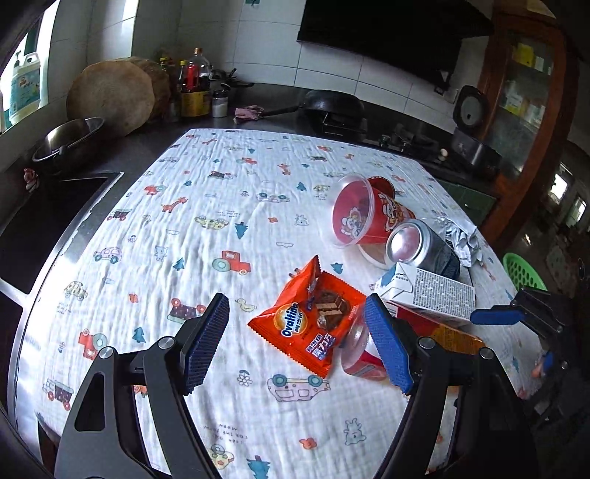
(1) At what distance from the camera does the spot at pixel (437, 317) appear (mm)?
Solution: 184
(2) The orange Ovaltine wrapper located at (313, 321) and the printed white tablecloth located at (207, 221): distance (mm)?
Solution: 206
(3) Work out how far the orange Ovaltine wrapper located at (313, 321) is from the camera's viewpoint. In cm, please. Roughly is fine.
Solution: 20
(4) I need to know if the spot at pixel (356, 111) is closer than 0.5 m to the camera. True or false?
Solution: false
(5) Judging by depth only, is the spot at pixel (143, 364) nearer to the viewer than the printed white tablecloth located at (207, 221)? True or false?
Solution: true
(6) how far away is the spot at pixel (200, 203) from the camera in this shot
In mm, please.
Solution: 336
